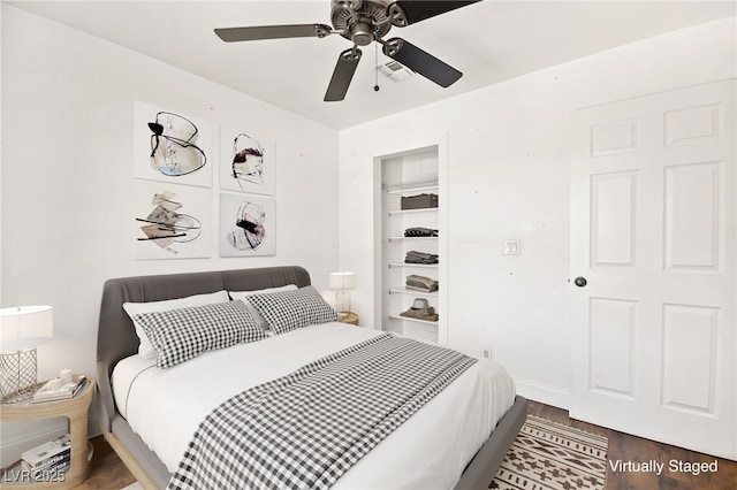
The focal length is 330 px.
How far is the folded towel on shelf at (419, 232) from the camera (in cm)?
363.5
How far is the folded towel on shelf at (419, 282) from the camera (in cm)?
365.7
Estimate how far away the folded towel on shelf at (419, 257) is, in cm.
365.6
